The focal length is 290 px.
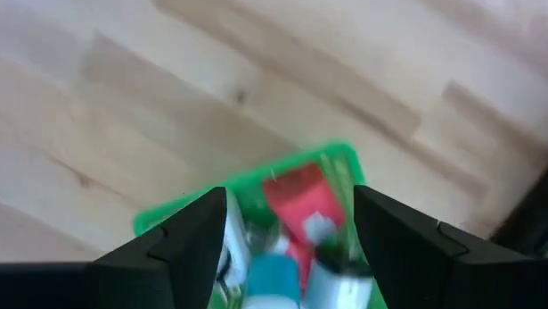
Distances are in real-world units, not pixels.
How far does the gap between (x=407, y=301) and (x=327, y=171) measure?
0.088 metres

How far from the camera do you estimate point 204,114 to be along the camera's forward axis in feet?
0.605

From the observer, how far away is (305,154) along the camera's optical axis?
0.191 meters

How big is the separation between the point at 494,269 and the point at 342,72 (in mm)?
150

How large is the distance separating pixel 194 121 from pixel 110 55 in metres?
0.064

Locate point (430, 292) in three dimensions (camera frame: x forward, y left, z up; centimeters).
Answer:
(6.5, -3.5, -3.1)

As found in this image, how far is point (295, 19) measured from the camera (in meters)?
0.173

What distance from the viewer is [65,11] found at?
166 mm

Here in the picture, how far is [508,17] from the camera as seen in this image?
0.178m

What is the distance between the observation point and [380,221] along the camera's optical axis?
0.278 ft

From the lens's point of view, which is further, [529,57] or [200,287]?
[529,57]

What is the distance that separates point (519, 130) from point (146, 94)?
247 millimetres

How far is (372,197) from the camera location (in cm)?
9.2

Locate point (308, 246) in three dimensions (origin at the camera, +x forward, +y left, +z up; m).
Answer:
(0.171, -0.020, -0.054)

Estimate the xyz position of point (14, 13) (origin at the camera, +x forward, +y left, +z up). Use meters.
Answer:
(0.165, 0.152, 0.082)

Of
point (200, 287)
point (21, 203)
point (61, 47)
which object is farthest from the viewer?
point (21, 203)

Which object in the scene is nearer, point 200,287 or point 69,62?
point 200,287

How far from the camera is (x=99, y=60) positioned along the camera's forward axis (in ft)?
0.568

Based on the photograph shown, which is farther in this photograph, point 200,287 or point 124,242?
point 124,242

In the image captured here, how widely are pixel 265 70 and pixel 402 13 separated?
0.089m

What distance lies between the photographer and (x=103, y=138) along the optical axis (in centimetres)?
18.5

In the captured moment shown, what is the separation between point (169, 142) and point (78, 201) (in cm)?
7.7

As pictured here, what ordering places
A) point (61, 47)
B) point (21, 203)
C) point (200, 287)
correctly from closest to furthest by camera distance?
1. point (200, 287)
2. point (61, 47)
3. point (21, 203)
